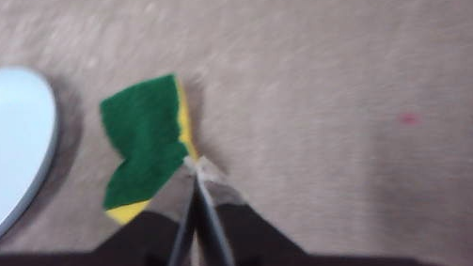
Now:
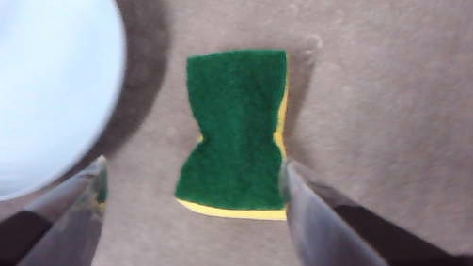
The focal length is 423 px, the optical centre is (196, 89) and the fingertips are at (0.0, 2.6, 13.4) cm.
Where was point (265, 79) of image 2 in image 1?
[162, 97]
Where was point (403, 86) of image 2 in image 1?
[269, 79]
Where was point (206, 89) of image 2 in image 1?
[118, 119]
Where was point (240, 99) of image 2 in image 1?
[144, 115]
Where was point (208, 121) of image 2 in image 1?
[125, 144]
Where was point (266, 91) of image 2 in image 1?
[165, 105]
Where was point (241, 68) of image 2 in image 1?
[141, 93]
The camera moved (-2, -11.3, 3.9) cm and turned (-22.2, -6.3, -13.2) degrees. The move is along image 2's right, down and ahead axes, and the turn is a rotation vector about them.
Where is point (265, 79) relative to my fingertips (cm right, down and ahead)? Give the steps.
In image 1: (162, 97)
Lens distortion: small
Corrected for the turn = (162, 97) rotated by (22.2, 6.3, 13.2) degrees = (227, -76)
Shift in y = -76 - 79 = -155 px
Pixels from centre = -76 - 89 = -165 px
Depth = (focal length × move down - pixels from centre × move ahead) / shift = (423 × (-11.3) - (-165) × 3.9) / (-155) = (-4779.9 - (-643.5)) / (-155) = -4136.4 / (-155) = 26.7 cm
Right of the camera = (x - centre x) × depth / focal length = (265 - 196) × 26.7 / 423 = 4.4 cm
Down from the camera = (y - centre y) × depth / focal length = (79 - 89) × 26.7 / 423 = -0.6 cm
From the fingertips = (right, down, depth) - fingertips = (4.4, -0.6, 26.7) - (0.0, 2.6, 13.4) = (4.4, -3.2, 13.3) cm
Between the fingers? no
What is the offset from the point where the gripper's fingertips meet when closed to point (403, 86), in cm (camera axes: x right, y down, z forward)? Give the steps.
In image 1: (269, 79)
Lens distortion: small
Corrected for the turn = (269, 79) rotated by (22.2, 6.3, 13.2) degrees = (347, -71)
Shift in y = -71 - 86 = -157 px
Pixels from centre = -71 - 89 = -160 px
Depth = (focal length × move down - pixels from centre × move ahead) / shift = (423 × (-11.3) - (-160) × 3.9) / (-157) = (-4779.9 - (-624)) / (-157) = -4155.9 / (-157) = 26.5 cm
Right of the camera = (x - centre x) × depth / focal length = (403 - 196) × 26.5 / 423 = 13.0 cm
Down from the camera = (y - centre y) × depth / focal length = (86 - 89) × 26.5 / 423 = -0.2 cm
From the fingertips = (right, down, depth) - fingertips = (13.0, -0.2, 26.5) - (0.0, 2.6, 13.4) = (13.0, -2.8, 13.1) cm
Between the fingers? no
